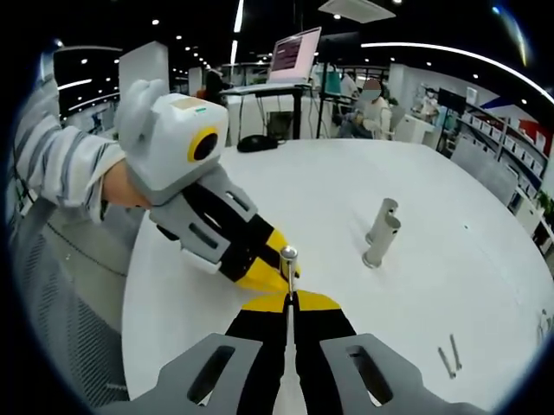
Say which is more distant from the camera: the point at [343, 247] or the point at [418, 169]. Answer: the point at [418, 169]
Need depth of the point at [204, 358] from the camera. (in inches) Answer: approx. 1.7 inches
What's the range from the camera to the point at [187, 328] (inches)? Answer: approx. 5.1 inches
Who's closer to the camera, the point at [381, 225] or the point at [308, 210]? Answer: the point at [381, 225]
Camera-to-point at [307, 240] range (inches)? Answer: approx. 8.9 inches
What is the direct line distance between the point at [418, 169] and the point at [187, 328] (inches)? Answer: approx. 25.3 inches
